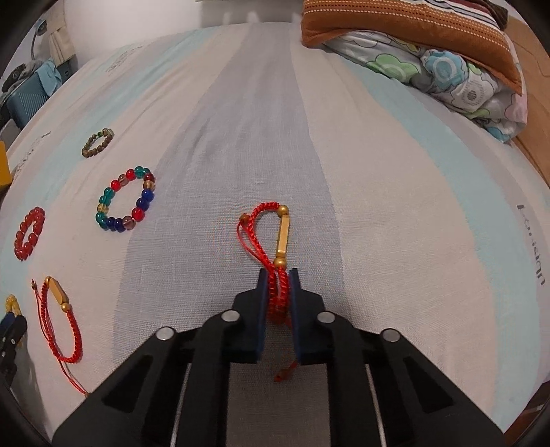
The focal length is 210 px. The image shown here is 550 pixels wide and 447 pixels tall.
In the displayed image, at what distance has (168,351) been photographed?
0.178ft

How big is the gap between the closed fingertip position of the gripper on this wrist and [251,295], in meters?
0.040

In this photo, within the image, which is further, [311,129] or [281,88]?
[281,88]

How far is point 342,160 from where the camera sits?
7.17 inches

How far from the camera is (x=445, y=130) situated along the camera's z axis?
27.0 cm

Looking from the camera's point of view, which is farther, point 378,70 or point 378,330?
point 378,70

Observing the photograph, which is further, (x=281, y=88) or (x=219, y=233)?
(x=281, y=88)

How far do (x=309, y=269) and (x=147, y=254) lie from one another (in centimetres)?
10.7

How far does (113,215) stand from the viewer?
13.4 cm

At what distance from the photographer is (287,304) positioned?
0.106 m

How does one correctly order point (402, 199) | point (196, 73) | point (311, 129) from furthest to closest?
point (196, 73), point (311, 129), point (402, 199)

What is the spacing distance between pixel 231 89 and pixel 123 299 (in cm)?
29.8

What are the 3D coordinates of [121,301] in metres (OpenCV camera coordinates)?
(-0.104, 0.050, 0.103)

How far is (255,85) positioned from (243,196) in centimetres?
23.2

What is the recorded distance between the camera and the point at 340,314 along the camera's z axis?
11.2 centimetres

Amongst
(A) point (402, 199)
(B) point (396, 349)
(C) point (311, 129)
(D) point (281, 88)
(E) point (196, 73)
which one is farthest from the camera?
(E) point (196, 73)

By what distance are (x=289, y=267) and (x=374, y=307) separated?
6.0 centimetres

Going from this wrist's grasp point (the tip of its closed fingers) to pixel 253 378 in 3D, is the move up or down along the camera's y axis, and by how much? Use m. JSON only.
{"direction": "down", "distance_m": 0.046}

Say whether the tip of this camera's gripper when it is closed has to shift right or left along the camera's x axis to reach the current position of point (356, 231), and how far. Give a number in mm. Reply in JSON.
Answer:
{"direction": "right", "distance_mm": 52}

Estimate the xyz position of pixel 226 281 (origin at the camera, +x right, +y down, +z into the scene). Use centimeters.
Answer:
(-3.2, 3.3, 11.8)

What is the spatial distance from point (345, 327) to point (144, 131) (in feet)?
0.908

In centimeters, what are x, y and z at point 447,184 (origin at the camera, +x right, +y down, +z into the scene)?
(18.9, -4.5, 18.3)

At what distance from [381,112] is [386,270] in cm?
25.5

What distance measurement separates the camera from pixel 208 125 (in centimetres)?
20.5

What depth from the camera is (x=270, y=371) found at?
9.3cm

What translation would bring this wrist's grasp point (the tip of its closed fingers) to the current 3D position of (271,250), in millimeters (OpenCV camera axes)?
(-7, -20, 1)

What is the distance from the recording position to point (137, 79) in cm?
33.0
